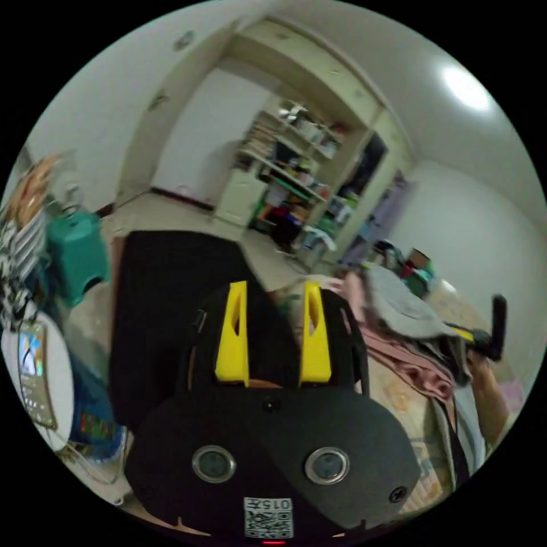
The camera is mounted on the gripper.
Tell which is farther away: pixel x=282, y=163 or pixel x=378, y=177. -> Pixel x=378, y=177
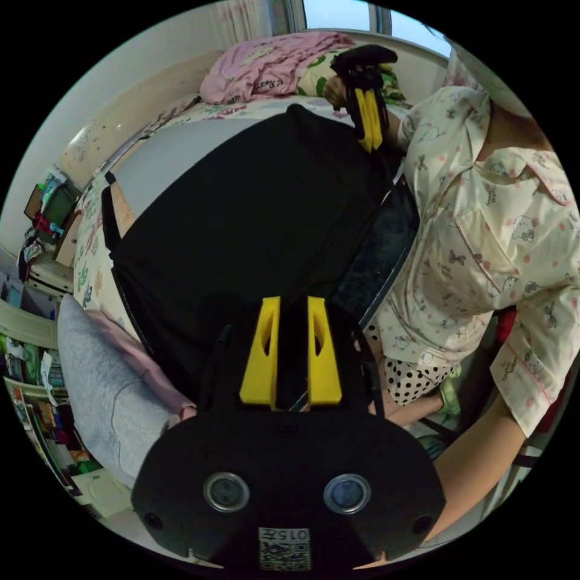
Tell which is farther away: pixel x=150, y=241 or pixel x=418, y=374. -> Pixel x=418, y=374
